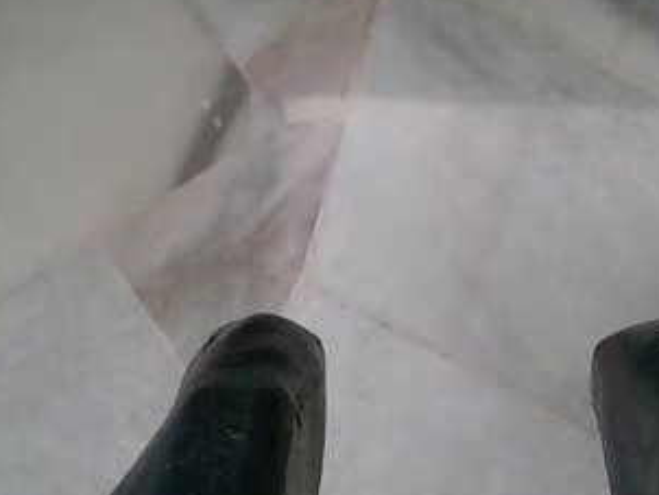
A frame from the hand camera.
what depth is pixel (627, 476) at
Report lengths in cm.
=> 8.6
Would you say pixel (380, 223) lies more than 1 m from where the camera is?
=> no
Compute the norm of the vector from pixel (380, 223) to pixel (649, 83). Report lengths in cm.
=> 21.1
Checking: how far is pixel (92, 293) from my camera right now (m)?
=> 0.690
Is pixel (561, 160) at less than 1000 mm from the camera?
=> yes
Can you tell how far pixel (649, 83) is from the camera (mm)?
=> 602
